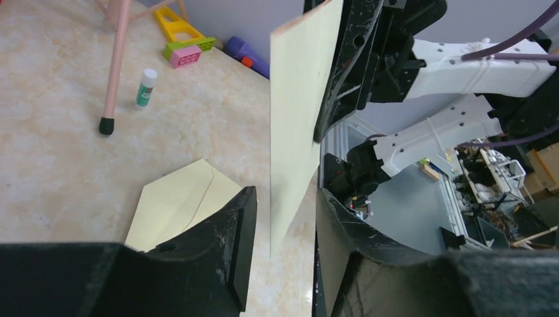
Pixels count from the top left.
Query: Is the glue stick right of the gripper or left of it?
Result: left
Query: Report the distance the envelope at (x=192, y=191) lies ahead of the fingertips along the gripper's heading. (in cm)
Result: 17.7
Query: How far laterally do the gripper fingers have to travel to be aligned with the envelope at (x=192, y=191)? (in cm) Positive means left.
Result: 14.9
Query: quick check: the pink tripod leg left or right of the tool tip
Result: left
Query: How much reach is still needed along the approach axis to get level with the pink tripod leg? (in cm)
Result: 23.4
